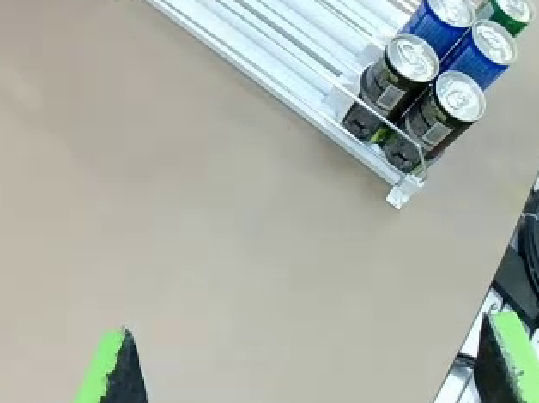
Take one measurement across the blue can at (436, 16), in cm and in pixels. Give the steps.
Real size ≈ 5.0 cm
Opposite edges: (419, 4), (462, 35)
Size in the image = sqrt((462 - 419)^2 + (35 - 4)^2) = 53 px
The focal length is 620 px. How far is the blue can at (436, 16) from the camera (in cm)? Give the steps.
Depth = focal length * real size / size in the image = 620 * 5.0 / 53 = 58.5 cm
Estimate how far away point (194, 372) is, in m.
0.483
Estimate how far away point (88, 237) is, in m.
0.506
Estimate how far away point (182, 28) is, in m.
0.626
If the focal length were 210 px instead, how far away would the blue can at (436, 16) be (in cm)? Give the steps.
Depth = focal length * real size / size in the image = 210 * 5.0 / 53 = 19.8 cm
